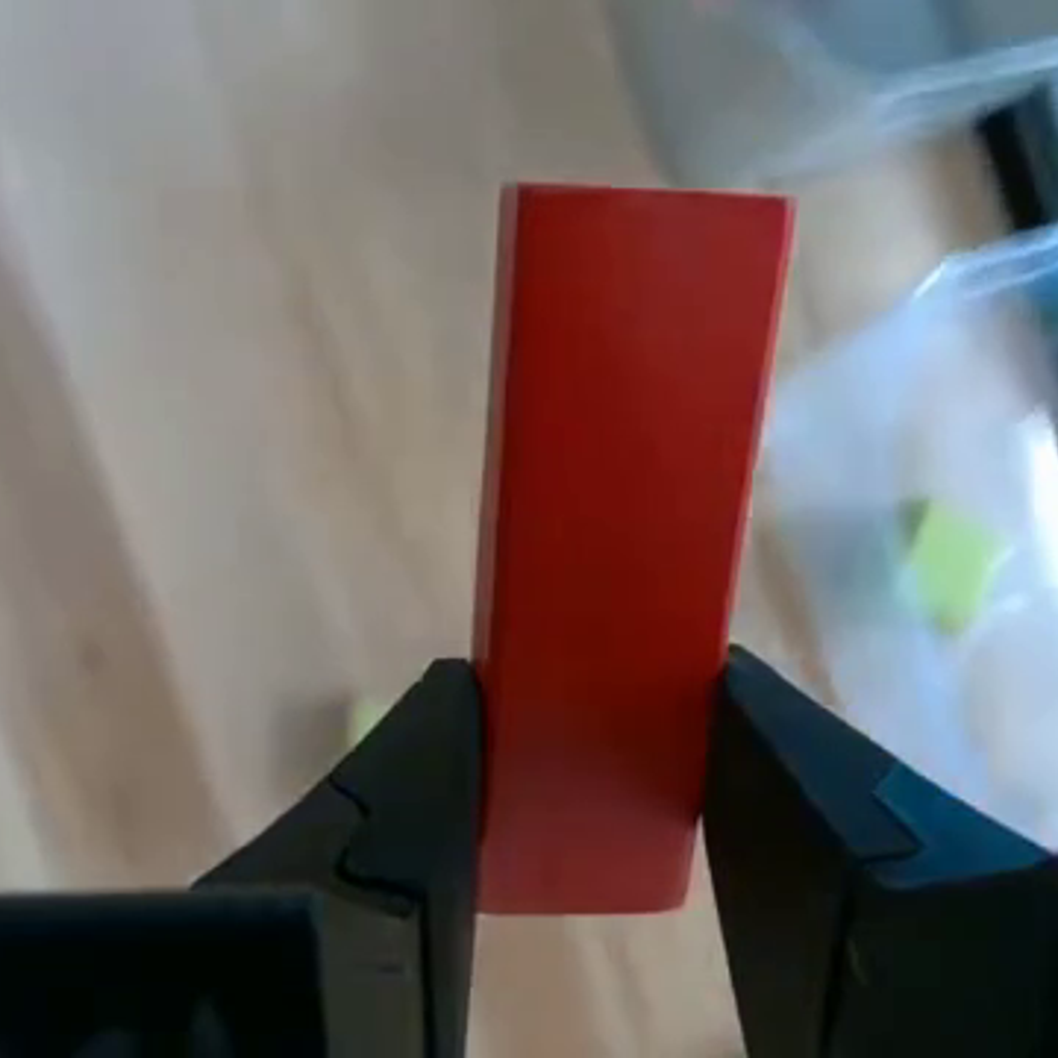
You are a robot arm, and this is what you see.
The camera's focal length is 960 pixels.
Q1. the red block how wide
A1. 2.4 centimeters

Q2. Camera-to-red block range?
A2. 9.0 centimeters

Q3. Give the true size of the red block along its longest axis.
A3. 7.2 centimeters

